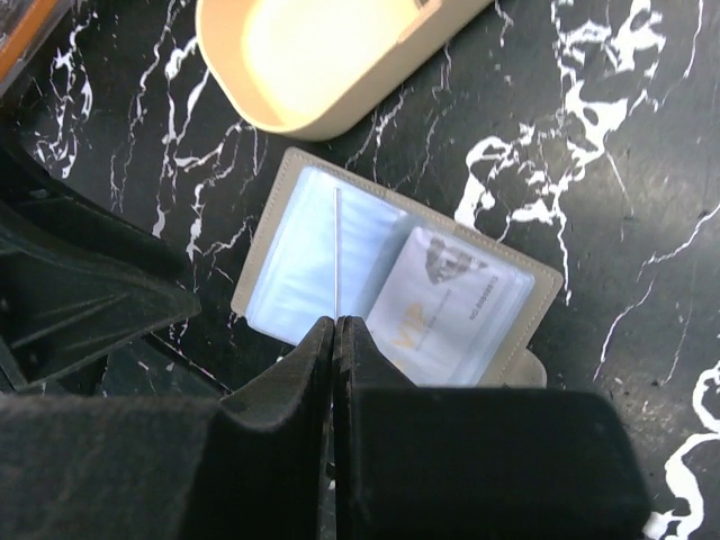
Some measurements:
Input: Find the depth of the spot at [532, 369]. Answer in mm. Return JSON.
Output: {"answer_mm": 223}
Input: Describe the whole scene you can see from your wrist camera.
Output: I'm looking down at a black surface with white marble-like veins. A beige-edged, wallet-like item with clear pockets lies open on it, with a cream-coloured container near the top of the view. Dark gripper fingers reach in from the bottom, and another dark object is at the left.
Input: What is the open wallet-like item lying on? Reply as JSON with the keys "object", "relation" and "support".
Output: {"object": "open wallet-like item", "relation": "on", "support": "black marble-patterned surface"}
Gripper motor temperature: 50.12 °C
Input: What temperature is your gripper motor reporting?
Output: 50.12 °C
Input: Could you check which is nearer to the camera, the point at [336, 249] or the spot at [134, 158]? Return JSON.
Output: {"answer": "point at [336, 249]"}
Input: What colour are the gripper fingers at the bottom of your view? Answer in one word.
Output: Black
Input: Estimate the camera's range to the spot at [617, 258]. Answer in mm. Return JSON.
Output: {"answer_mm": 204}
